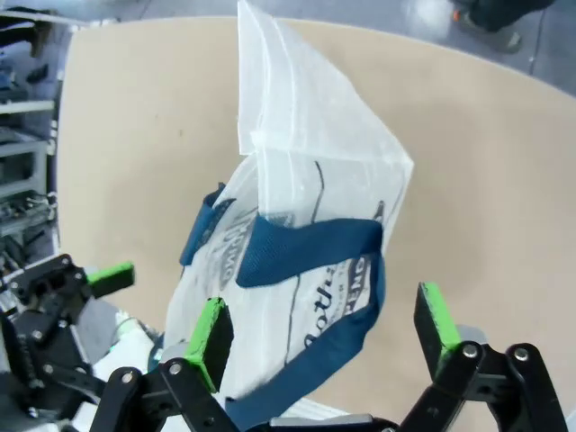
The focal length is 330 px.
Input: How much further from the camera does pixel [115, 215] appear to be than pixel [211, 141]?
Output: 12.4 centimeters
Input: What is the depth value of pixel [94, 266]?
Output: 70.5 centimeters
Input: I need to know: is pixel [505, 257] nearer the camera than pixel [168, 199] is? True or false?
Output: True
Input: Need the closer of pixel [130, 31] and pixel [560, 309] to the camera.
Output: Pixel [560, 309]
